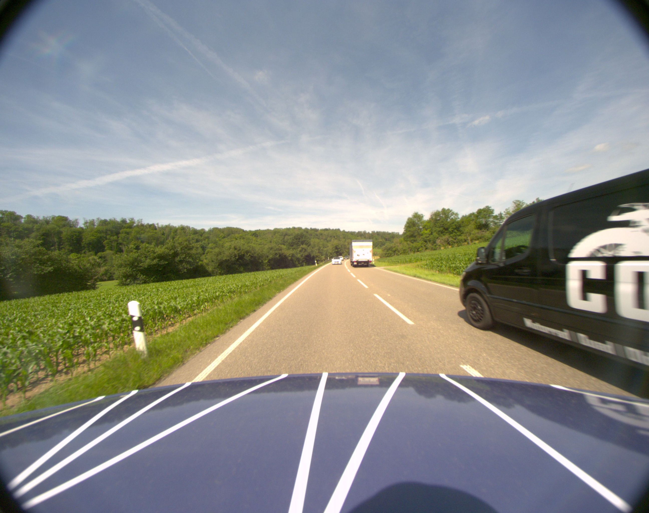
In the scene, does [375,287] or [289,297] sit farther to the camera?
[375,287]

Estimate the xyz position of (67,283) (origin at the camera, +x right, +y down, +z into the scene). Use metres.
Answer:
(-40.28, 3.75, 35.58)

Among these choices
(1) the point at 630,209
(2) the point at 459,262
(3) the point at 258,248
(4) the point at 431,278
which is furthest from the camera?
(3) the point at 258,248

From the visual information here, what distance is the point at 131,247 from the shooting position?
4587 cm

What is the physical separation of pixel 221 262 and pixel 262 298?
195 feet

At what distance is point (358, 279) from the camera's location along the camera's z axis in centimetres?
1571

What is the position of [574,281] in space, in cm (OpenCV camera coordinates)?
(296, 27, 271)

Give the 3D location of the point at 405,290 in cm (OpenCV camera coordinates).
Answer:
(374, 147, 1073)

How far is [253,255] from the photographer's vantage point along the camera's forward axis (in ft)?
236

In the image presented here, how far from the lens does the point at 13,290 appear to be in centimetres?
3085

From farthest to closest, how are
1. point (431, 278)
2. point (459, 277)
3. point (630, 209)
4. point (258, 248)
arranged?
point (258, 248) > point (459, 277) > point (431, 278) > point (630, 209)

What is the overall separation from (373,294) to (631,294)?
7670mm

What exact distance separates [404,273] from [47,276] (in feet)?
166

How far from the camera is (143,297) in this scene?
17.3 meters

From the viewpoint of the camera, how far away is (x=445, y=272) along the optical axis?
1767cm

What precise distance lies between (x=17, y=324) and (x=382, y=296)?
16.8 metres

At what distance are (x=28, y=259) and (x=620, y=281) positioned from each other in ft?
176

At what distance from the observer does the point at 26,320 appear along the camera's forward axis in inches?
452

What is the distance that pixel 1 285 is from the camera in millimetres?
29795

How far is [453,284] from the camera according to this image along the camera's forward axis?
36.6 feet

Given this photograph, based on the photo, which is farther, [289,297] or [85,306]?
[85,306]

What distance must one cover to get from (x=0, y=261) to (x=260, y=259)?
1934 inches

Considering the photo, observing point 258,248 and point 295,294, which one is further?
point 258,248
